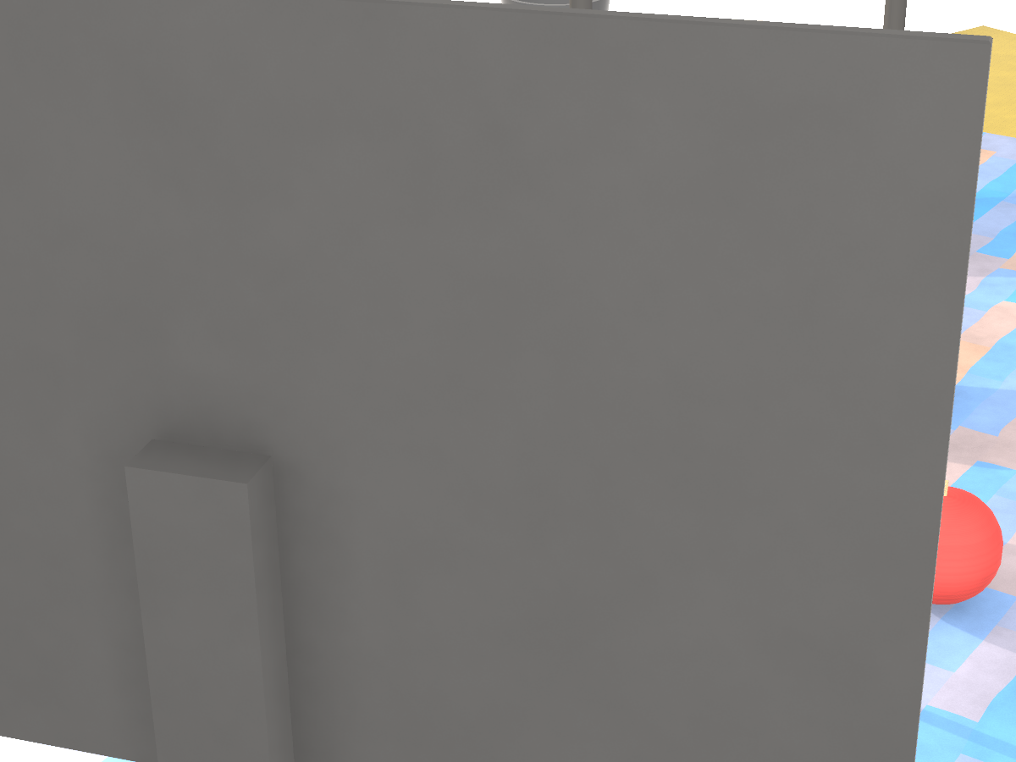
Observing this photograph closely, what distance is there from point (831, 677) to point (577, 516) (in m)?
0.120

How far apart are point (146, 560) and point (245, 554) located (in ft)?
0.157

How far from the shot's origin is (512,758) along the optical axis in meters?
0.798

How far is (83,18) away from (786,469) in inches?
12.59

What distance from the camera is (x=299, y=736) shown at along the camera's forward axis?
828mm

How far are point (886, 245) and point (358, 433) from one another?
0.229m

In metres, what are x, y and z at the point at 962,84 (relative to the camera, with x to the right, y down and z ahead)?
(0.153, -0.100, 0.619)

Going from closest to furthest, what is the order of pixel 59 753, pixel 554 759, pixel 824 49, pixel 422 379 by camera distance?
1. pixel 824 49
2. pixel 422 379
3. pixel 554 759
4. pixel 59 753

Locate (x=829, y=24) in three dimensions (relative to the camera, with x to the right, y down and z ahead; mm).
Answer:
(888, -986, 5076)

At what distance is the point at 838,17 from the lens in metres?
5.089

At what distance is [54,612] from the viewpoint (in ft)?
2.755

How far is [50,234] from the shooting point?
75.2cm

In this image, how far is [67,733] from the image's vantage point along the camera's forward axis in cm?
87.0

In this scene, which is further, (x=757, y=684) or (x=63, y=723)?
(x=63, y=723)

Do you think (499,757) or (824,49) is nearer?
(824,49)

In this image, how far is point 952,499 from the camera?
114.8 cm

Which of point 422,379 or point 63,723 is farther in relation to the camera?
point 63,723

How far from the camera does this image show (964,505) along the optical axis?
114.4 centimetres

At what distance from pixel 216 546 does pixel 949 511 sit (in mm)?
546

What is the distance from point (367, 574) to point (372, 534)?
0.020 meters

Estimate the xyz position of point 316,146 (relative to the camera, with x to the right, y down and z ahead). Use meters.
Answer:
(-0.073, -0.089, 0.700)

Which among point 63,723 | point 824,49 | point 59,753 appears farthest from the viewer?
point 59,753

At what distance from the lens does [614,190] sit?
67.2cm
